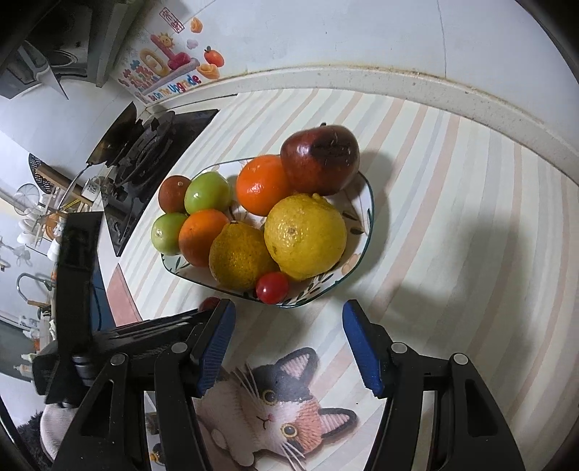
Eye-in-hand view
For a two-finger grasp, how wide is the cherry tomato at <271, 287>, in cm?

Probably around 2.6 cm.

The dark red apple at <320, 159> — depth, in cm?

I'd estimate 14.8 cm.

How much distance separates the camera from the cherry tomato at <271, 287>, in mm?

167 mm from the camera.

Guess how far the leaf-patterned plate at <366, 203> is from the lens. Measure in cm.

The leaf-patterned plate at <366, 203> sits about 17.9 cm away.

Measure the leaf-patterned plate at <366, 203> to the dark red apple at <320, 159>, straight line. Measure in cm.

Just about 5.8 cm.

